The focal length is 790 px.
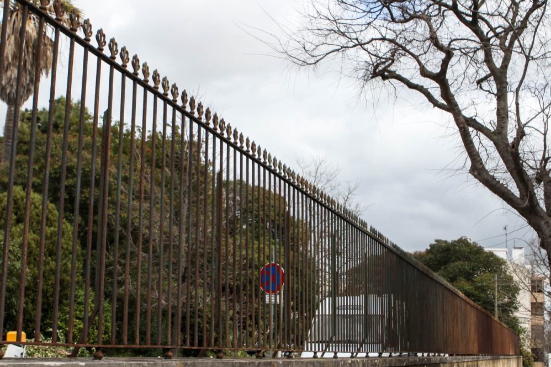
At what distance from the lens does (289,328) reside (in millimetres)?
7332

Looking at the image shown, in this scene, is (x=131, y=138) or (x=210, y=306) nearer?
(x=131, y=138)

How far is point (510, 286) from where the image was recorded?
53.8 metres

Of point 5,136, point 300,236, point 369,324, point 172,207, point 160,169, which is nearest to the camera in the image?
point 172,207

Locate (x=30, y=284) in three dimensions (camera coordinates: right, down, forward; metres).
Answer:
(-3.14, 1.29, 9.84)

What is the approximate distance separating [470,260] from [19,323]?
58.3 metres

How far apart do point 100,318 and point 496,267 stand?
57.1 m

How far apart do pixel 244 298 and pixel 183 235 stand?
1.32 meters

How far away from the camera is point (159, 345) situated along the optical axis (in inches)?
189

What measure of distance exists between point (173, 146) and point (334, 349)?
4.11m

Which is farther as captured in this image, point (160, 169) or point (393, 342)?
point (393, 342)

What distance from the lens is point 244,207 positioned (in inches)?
251

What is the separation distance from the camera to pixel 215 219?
577 cm

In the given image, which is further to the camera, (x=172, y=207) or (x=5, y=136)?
(x=5, y=136)

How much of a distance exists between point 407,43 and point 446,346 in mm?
6098

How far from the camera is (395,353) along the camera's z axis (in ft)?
37.8

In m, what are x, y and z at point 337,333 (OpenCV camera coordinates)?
(0.67, 1.64, 8.70)

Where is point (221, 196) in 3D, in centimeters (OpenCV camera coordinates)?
(-40, 10, 585)

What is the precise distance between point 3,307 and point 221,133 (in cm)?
298

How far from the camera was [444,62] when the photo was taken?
14881mm

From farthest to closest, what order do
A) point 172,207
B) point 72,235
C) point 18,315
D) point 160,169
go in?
point 160,169 → point 172,207 → point 72,235 → point 18,315

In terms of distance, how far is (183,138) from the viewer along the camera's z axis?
17.2ft

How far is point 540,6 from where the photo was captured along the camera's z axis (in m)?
14.1
